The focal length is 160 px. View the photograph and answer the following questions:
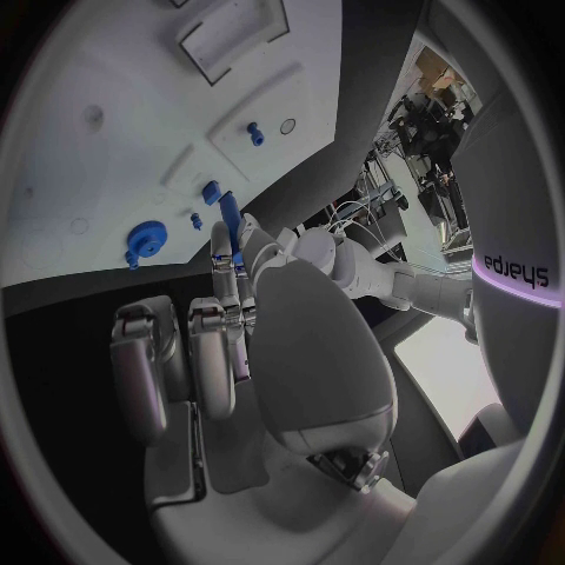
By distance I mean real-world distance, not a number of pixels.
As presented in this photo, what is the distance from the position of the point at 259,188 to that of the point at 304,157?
95 millimetres

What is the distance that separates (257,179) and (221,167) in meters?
0.08

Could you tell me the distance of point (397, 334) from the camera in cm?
227.1

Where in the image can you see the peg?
(231, 223)

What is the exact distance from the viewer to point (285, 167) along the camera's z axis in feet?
0.83

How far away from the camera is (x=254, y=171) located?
0.713 feet

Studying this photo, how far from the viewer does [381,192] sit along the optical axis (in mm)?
1203

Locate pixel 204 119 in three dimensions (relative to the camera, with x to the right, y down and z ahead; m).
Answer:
(-0.070, -0.123, 0.109)

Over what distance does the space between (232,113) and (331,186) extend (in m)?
0.41

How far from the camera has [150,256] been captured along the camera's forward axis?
7.64 inches

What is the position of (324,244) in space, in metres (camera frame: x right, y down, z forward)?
(0.080, -0.053, 0.265)

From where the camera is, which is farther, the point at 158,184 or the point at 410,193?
the point at 410,193

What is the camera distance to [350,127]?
0.23m

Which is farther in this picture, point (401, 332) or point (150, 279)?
point (401, 332)

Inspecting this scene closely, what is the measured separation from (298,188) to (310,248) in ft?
0.54

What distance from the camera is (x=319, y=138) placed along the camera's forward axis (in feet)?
0.72

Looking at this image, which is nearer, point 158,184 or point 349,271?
point 158,184

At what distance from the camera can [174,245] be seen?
25.9 centimetres
